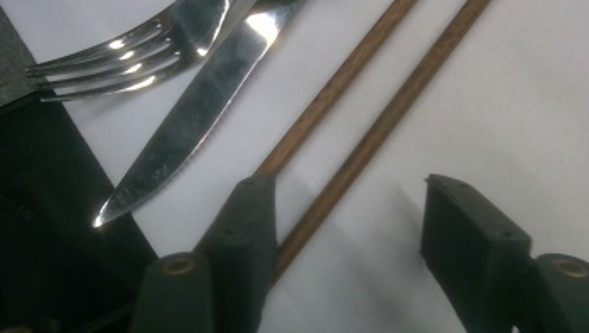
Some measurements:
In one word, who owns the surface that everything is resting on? Unknown
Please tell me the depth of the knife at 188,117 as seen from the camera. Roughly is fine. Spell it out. twelve centimetres
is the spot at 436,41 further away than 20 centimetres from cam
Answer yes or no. no
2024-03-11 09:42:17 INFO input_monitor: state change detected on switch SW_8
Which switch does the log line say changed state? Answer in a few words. SW_8
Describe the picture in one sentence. An open dark gripper is over a white surface with two brown wooden chopsticks, a metal knife and a metal fork, with a dark area at the left edge.
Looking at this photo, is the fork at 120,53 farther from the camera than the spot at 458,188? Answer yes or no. yes
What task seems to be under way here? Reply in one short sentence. The gripper seems to be reaching for a wooden chopstick.
